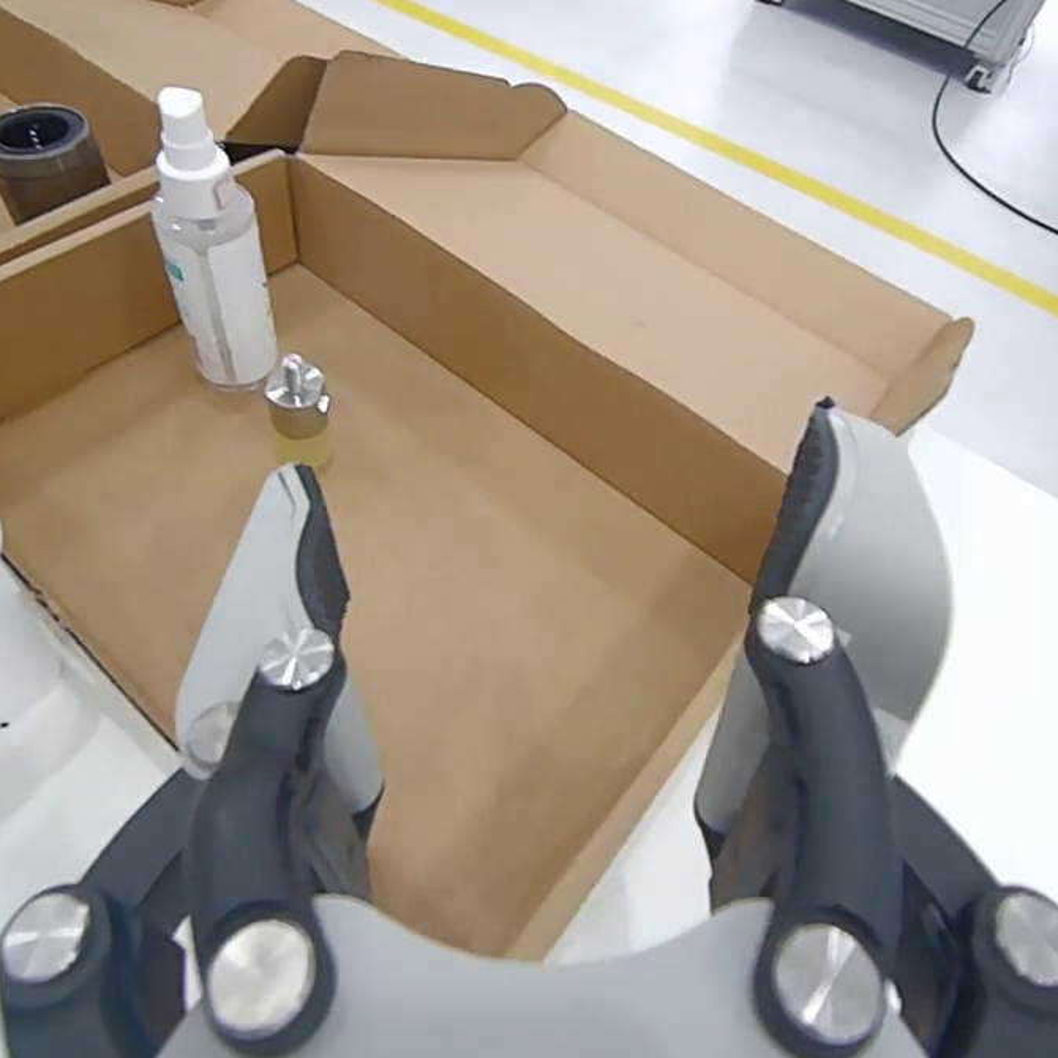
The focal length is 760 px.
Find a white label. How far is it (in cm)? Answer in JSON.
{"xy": [221, 286], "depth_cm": 32.4}
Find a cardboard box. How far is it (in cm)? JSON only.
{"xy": [574, 356], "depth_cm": 35.0}
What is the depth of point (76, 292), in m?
0.337
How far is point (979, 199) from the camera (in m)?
1.924
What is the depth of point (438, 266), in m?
0.372
